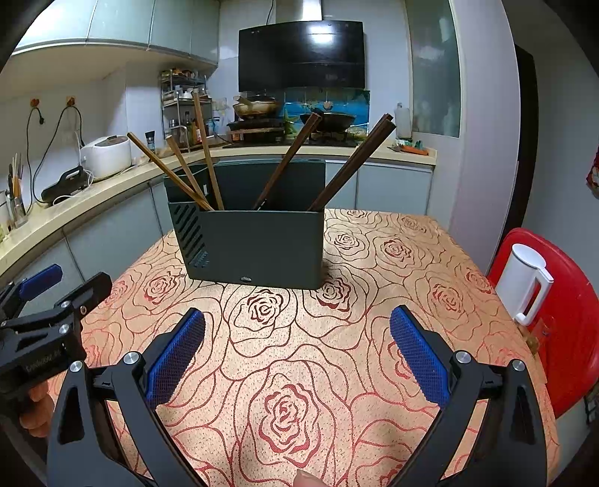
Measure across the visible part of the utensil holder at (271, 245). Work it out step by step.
Real span ≈ 17.2 cm
Edge pixels: (242, 284), (245, 160)
Span in pixels = √((245 − 242)² + (284 − 160)²) = 124 px
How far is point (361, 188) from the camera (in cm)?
106.7
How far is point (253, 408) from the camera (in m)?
0.17
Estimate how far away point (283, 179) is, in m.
0.28
